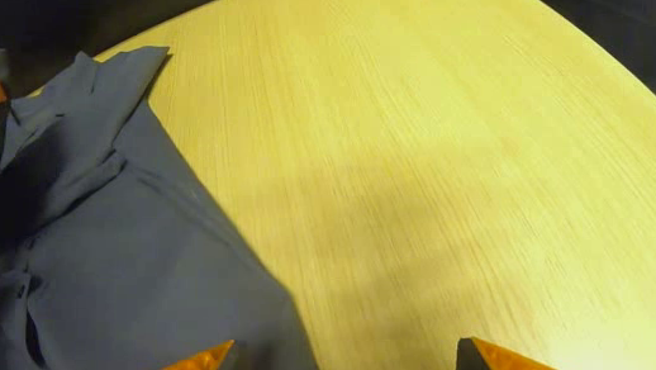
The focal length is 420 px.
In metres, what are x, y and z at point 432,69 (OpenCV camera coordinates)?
(0.094, -0.119, 0.347)

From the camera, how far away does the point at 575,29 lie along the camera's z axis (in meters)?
0.337

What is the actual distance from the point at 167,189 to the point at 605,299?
337mm

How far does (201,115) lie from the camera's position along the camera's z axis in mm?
391

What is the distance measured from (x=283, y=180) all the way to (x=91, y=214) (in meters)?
0.197

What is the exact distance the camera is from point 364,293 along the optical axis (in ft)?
0.801

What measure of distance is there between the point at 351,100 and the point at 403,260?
171mm

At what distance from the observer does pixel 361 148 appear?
0.312 meters

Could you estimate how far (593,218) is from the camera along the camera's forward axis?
0.228 metres

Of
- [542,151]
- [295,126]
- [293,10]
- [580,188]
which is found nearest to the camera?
[580,188]

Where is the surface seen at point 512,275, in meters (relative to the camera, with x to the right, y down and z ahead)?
(0.111, 0.063, 0.224)

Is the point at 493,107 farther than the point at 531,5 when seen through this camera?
No

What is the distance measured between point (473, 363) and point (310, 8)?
1.558 feet

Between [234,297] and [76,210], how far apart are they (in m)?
0.220

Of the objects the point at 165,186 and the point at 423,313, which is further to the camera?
the point at 165,186

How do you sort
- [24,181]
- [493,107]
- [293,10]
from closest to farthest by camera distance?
[493,107]
[24,181]
[293,10]

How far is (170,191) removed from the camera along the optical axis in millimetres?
324

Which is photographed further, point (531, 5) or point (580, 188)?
point (531, 5)

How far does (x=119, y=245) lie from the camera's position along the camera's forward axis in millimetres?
311

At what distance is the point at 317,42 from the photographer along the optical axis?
1.366 feet

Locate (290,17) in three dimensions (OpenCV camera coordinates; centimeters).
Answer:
(-4.8, -23.5, 46.5)

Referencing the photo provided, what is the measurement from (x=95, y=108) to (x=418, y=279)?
0.433m

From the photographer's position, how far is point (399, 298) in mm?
236
